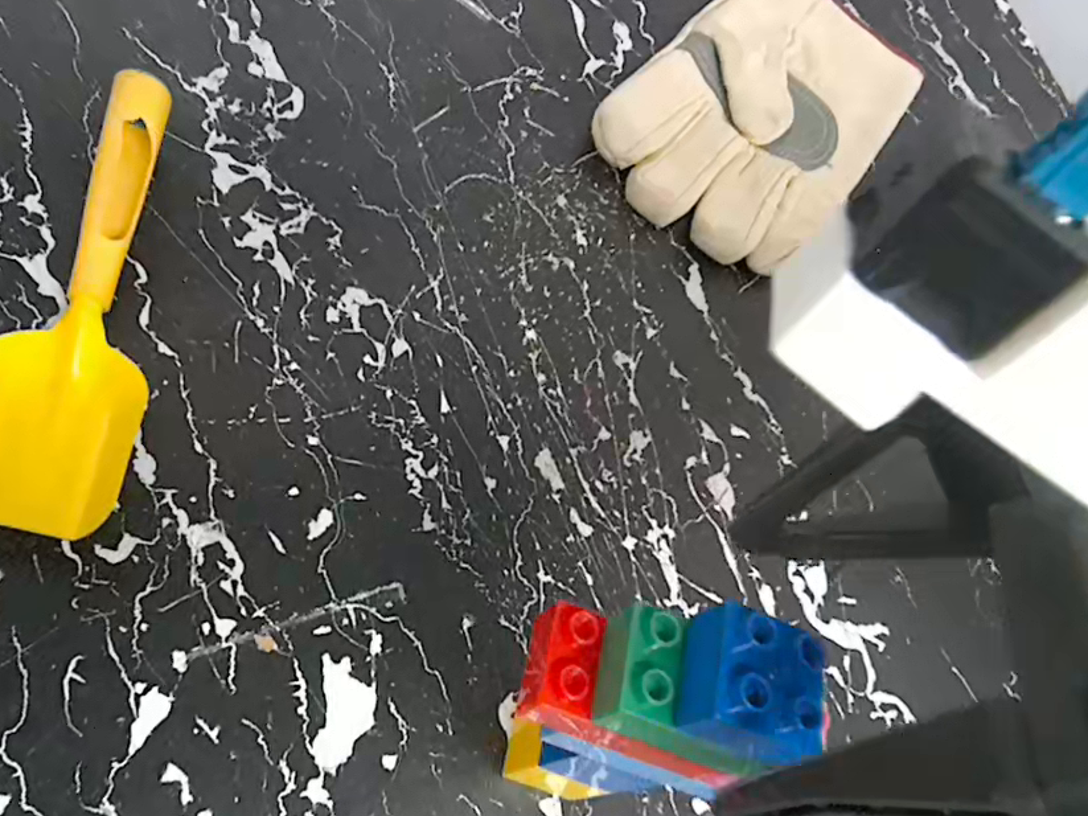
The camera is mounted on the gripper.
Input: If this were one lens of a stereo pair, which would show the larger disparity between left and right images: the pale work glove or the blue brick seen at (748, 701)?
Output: The blue brick.
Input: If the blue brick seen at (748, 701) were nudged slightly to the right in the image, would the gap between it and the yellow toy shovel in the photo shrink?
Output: No.
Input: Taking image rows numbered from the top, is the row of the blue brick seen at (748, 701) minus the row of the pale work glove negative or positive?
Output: Positive.
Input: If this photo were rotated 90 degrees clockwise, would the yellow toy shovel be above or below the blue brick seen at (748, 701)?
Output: Above.
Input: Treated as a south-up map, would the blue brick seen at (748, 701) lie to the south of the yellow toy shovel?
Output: No.
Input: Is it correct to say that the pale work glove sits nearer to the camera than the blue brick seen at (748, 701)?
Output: No.
